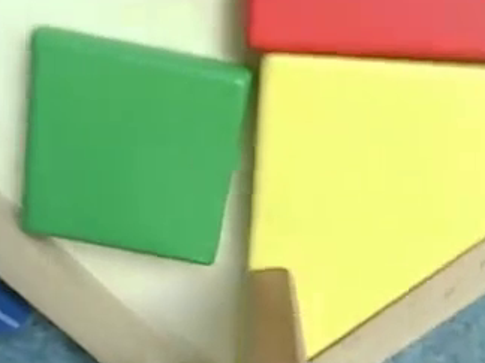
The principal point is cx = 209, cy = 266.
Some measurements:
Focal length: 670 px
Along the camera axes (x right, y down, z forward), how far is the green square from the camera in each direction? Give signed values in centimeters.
-1.2, -2.1, 11.1
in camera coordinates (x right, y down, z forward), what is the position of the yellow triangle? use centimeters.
3.1, -1.7, 11.2
